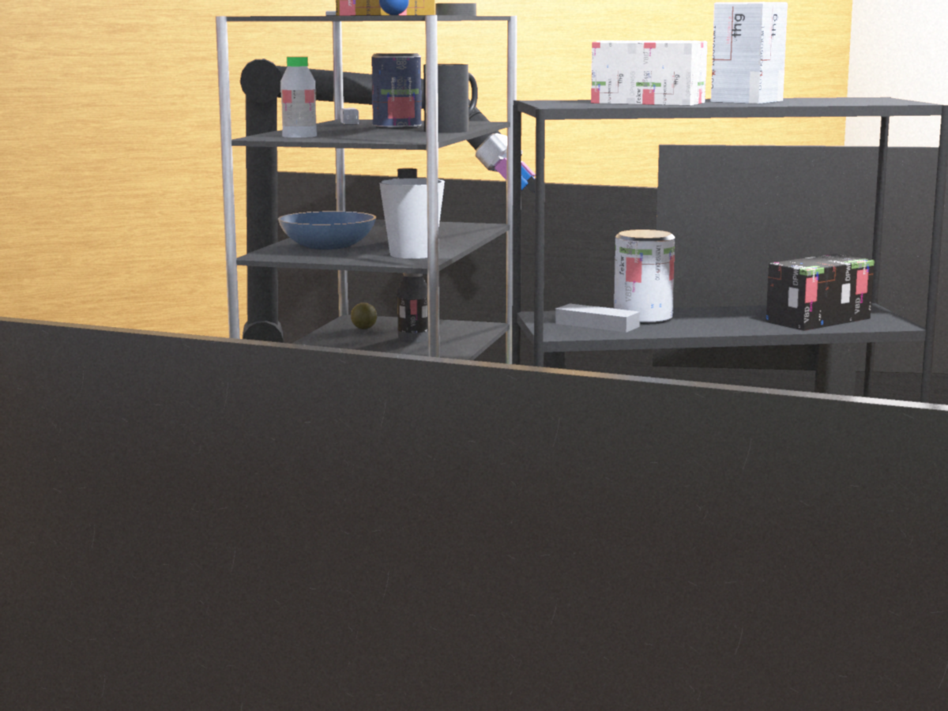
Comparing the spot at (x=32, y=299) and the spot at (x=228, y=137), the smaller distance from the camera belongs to the spot at (x=228, y=137).
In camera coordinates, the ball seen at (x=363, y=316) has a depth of 7.5 feet.
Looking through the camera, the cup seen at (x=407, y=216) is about 6.4 feet away.
